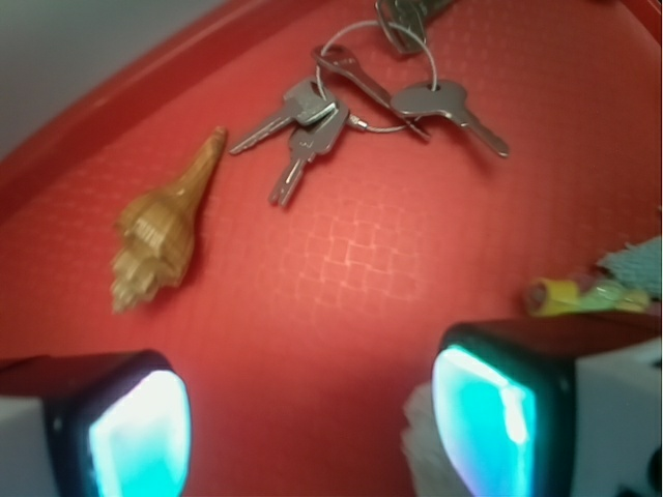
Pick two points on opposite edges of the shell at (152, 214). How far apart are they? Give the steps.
Real size ≈ 2.5 cm
Edges: (125, 207), (194, 227)
Size in the image = √((194 − 125)² + (227 − 207)²) = 72 px
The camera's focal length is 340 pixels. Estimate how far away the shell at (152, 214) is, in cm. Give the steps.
Depth = focal length × real size / size in the image = 340 × 2.5 / 72 = 11.8 cm
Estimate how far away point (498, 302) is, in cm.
12.4
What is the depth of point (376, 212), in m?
0.136
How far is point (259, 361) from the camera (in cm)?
13.0
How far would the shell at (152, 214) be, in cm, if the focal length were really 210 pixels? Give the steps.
Depth = focal length × real size / size in the image = 210 × 2.5 / 72 = 7.3 cm
